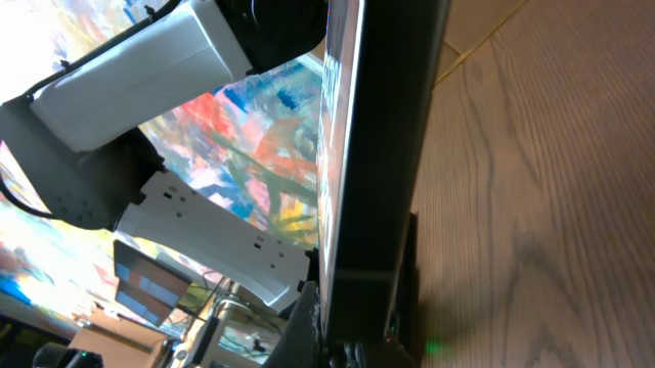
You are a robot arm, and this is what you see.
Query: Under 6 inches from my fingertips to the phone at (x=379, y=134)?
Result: Yes
